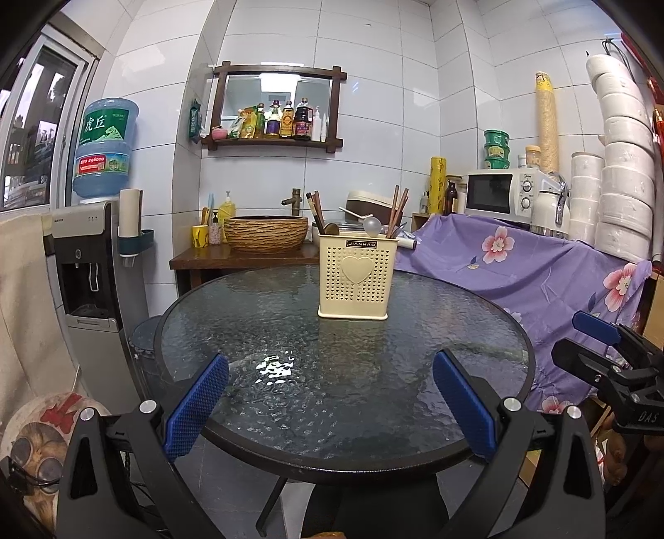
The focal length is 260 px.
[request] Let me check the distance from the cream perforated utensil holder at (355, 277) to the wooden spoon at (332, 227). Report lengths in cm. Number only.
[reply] 10.3
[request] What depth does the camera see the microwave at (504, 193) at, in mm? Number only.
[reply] 915
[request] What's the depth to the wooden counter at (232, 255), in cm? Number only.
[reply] 98.8
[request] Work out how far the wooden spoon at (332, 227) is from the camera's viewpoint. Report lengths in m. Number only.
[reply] 0.474
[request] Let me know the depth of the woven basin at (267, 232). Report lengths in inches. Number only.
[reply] 38.1
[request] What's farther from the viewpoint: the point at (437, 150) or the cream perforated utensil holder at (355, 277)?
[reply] point at (437, 150)
